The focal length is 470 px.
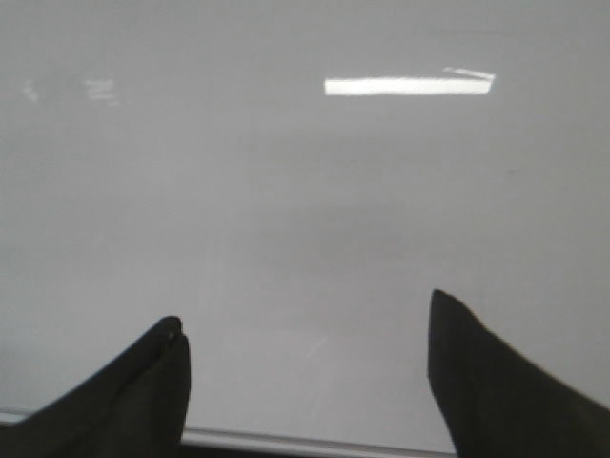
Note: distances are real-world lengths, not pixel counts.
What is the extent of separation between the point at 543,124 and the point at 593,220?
0.081 meters

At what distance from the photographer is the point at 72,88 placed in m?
0.385

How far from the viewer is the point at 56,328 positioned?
440 millimetres

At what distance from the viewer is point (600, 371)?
37.3cm

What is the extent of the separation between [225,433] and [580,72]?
419 mm

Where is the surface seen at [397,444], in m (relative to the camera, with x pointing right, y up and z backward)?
(0.084, -0.197, -0.414)

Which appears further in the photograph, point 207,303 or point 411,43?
point 207,303

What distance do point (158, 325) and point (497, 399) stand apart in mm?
73

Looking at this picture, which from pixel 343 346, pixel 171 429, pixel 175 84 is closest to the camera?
pixel 171 429

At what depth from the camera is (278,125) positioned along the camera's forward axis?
1.207 ft

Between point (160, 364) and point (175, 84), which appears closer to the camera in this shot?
point (160, 364)

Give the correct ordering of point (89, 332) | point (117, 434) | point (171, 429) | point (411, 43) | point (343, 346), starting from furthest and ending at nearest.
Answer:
point (89, 332) > point (343, 346) > point (411, 43) > point (171, 429) > point (117, 434)

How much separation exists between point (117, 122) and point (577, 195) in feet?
1.179

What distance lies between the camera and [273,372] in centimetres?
42.1

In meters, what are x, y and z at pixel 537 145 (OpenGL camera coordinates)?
(0.171, 0.053, -0.344)

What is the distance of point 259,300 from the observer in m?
0.404

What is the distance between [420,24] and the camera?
0.339 metres

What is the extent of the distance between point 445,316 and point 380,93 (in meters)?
0.265

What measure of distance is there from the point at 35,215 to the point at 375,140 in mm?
299

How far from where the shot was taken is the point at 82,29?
1.225 ft

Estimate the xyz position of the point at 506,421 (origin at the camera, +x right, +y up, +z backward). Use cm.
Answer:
(3.9, -3.8, -8.9)

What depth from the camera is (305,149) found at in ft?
1.209
